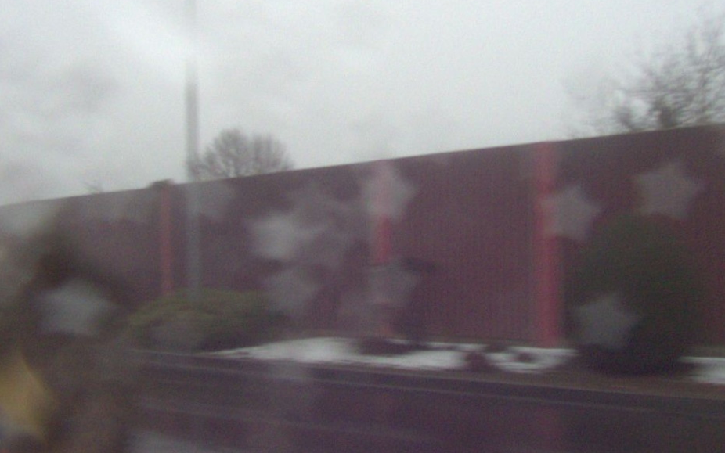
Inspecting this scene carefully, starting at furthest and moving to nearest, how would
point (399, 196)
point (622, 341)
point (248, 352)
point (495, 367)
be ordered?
point (399, 196)
point (248, 352)
point (495, 367)
point (622, 341)

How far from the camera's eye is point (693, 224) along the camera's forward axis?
1031cm

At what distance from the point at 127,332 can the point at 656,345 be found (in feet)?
20.6

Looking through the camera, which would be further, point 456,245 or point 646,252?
point 456,245

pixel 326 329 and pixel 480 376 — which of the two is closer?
pixel 480 376

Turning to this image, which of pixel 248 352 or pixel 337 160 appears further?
pixel 337 160

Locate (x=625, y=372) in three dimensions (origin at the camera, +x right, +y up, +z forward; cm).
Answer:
(297, -162, 889)

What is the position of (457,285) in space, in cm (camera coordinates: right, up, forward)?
(149, -91, 1233)

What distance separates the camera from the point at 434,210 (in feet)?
41.6

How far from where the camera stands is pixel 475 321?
1212cm

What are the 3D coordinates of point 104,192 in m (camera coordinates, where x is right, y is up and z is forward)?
(-6.22, 0.79, 18.70)

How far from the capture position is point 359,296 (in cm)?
1354

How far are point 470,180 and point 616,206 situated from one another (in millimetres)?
2320

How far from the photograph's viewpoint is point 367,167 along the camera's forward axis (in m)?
13.5

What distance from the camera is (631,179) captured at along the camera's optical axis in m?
10.8

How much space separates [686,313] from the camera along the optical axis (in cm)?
870

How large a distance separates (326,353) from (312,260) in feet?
9.95

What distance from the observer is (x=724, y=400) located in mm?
7517

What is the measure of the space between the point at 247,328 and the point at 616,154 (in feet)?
20.7

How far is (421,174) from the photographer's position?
1286 centimetres

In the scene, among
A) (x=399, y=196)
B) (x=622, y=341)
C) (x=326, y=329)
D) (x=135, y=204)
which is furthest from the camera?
(x=135, y=204)

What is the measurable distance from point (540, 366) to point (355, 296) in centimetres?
468

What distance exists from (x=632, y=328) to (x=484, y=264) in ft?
11.9
